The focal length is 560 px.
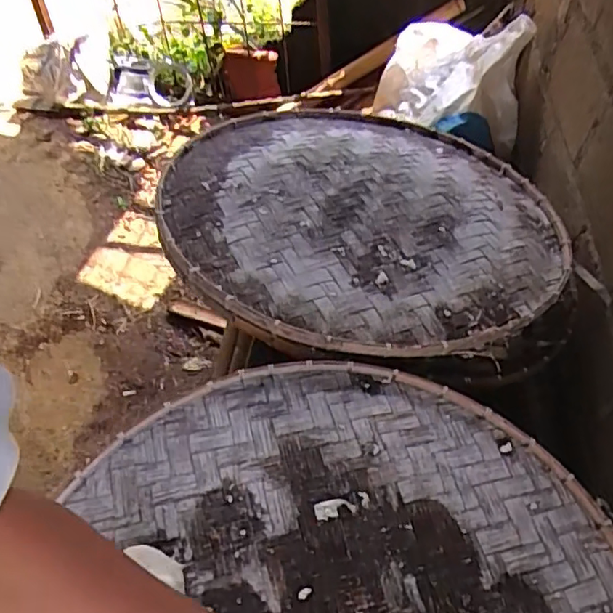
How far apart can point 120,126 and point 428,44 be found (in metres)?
0.973

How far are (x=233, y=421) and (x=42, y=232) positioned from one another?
1.212 meters

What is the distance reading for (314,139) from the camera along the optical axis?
111.3cm

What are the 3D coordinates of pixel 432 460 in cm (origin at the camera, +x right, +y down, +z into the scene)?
(15.7, 19.2, 70.2)

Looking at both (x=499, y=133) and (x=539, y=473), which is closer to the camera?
(x=539, y=473)

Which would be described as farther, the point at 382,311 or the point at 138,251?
the point at 138,251

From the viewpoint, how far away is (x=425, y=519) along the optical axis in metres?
0.662

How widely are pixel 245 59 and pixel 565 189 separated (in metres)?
1.152

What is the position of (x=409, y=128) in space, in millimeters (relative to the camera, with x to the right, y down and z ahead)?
(228, -394, 1250)

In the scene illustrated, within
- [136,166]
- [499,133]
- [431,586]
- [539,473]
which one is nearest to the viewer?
[431,586]

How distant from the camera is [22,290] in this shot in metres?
1.506

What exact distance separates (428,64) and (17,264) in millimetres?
1244

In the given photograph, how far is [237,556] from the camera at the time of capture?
62.5 centimetres

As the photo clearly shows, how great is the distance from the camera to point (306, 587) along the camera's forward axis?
61.0 centimetres

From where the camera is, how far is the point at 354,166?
103.7 centimetres

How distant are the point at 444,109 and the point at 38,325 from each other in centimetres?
114.7

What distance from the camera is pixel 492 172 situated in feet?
3.719

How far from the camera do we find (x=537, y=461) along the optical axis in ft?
2.354

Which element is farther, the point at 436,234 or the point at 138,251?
the point at 138,251

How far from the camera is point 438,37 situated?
1.476 metres

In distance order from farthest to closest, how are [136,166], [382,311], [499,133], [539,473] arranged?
[136,166] → [499,133] → [382,311] → [539,473]

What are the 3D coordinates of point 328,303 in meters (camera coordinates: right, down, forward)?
(0.032, -0.004, 0.811)

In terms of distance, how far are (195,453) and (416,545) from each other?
0.279 m
